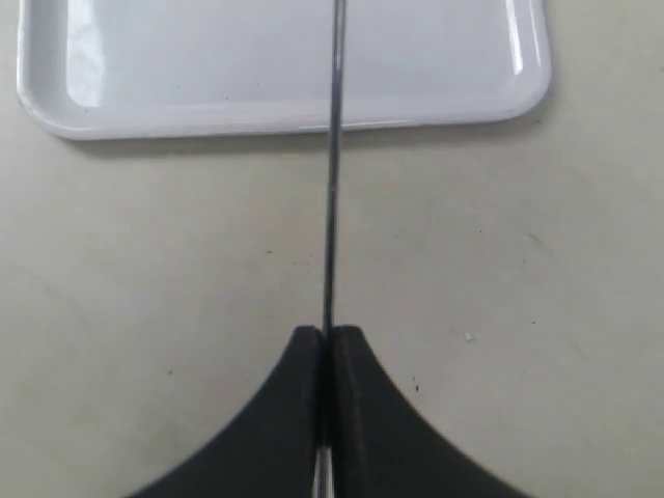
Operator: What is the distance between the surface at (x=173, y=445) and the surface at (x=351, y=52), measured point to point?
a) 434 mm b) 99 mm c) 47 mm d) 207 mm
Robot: d)
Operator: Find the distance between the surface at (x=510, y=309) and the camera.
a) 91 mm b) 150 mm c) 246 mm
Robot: c)
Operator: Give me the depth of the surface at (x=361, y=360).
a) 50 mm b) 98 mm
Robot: b)
